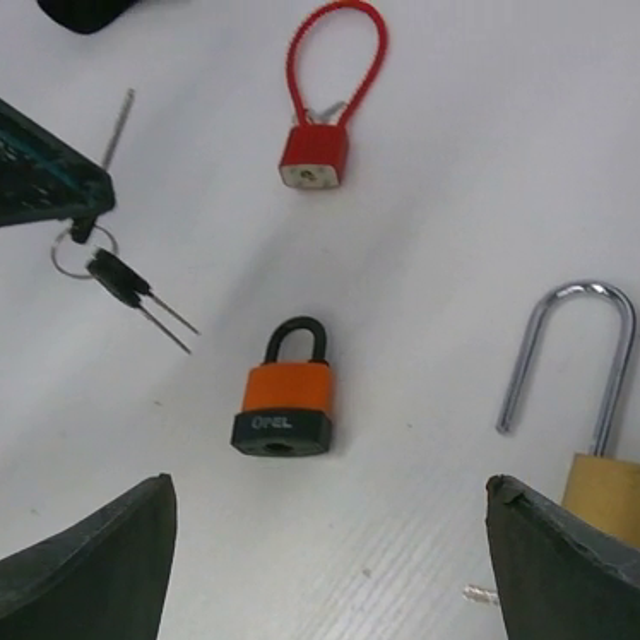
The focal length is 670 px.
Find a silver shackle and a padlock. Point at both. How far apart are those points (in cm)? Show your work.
Silver shackle: pixel (591, 290), depth ≈ 30.0 cm
Padlock: pixel (283, 420), depth ≈ 30.3 cm
Offset across the image ≈ 15.1 cm
Depth offset = 30.3 − 30.0 = 0.3 cm
Distance = √(offset across the image² + depth offset²) = √(15.1² + 0.3²) = 15.1 cm
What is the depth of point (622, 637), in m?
0.079
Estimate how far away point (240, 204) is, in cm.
38.9
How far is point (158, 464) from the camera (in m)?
0.347
